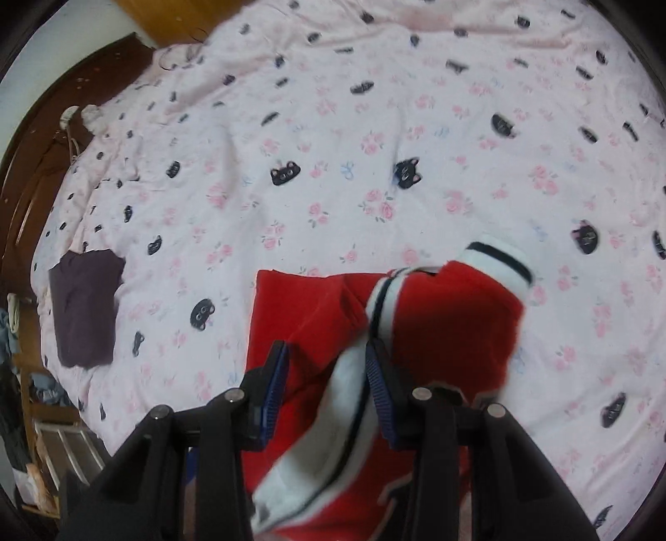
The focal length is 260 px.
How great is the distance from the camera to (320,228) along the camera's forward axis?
21.4cm

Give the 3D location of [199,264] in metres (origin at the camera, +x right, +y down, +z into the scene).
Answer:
(-0.140, -0.021, 0.258)

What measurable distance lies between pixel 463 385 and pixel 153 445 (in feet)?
0.407

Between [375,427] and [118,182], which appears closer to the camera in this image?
[375,427]

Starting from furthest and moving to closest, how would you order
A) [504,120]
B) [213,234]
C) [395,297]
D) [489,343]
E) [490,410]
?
[213,234], [504,120], [395,297], [489,343], [490,410]

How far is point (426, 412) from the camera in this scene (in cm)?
6.8

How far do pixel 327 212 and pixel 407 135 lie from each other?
11.0 cm

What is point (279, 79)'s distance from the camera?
13.42 inches

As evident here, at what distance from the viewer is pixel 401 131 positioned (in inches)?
8.35

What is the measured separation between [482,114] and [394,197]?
0.471 ft

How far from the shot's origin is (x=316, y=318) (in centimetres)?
13.4

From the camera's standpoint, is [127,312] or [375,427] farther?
[127,312]

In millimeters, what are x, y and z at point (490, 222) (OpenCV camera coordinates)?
(123, -46, 163)

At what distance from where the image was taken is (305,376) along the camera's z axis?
13.2 cm

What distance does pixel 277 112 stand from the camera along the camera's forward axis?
29.7cm

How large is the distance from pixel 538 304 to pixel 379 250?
12.7cm

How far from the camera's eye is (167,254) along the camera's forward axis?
28.7cm
